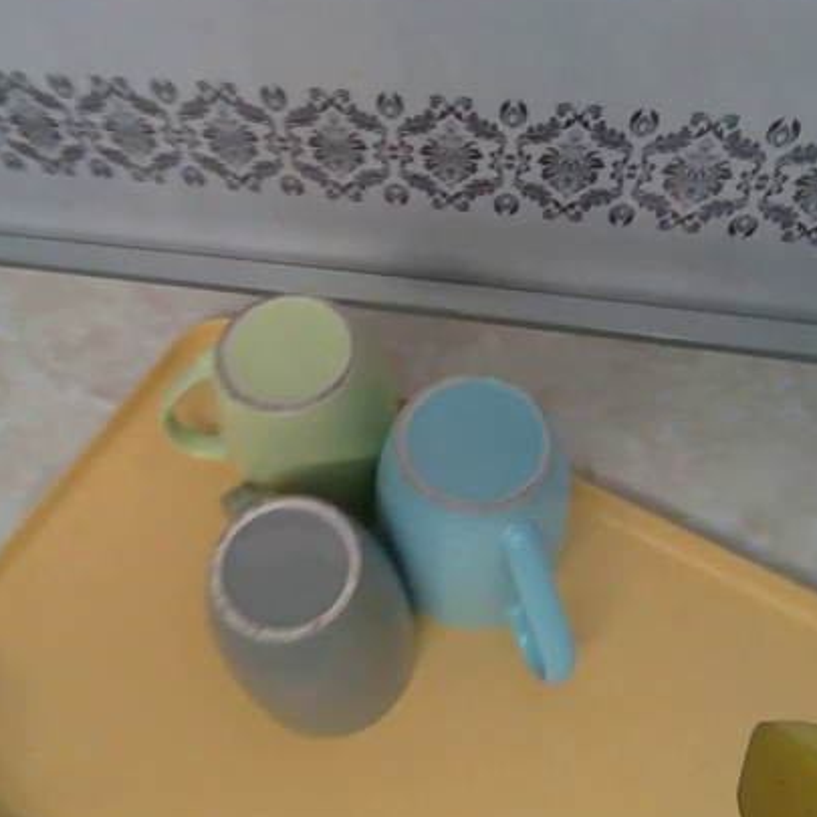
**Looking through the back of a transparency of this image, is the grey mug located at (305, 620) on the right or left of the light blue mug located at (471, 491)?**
Right

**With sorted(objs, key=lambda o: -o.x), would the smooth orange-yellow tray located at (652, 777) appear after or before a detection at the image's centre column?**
Before

